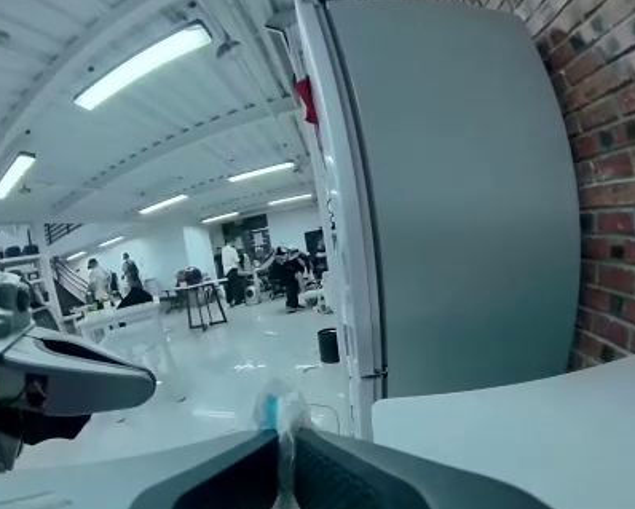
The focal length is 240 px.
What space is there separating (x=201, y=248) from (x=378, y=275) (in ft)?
13.549

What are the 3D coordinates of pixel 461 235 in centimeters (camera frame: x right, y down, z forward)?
(26.8, -4.4, 43.1)

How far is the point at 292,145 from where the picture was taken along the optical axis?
160.15 inches

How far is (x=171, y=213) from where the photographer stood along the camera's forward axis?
157.26 inches

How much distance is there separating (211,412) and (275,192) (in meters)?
3.527

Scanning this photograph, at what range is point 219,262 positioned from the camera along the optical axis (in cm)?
411.3

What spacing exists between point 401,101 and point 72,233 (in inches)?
220.73

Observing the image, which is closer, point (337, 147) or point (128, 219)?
point (337, 147)

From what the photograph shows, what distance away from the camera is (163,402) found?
1.391 metres

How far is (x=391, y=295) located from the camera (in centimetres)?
44.3

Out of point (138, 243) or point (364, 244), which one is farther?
point (138, 243)

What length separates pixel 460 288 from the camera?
43.4 centimetres

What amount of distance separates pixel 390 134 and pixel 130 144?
3.862 m

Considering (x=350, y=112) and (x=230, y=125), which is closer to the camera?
(x=350, y=112)

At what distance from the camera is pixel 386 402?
0.904 feet

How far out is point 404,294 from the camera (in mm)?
442

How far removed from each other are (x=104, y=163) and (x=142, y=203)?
105.9 cm

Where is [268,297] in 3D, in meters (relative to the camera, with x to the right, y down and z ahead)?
(-0.861, 0.750, 4.176)

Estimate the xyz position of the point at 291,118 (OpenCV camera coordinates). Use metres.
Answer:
(-0.329, -1.905, 3.291)

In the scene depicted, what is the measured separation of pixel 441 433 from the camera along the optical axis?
0.207m

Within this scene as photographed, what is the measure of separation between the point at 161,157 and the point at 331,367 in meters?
3.616

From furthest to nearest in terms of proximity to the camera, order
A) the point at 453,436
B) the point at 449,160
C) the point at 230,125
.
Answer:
the point at 230,125 → the point at 449,160 → the point at 453,436

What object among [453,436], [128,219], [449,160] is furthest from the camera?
[128,219]
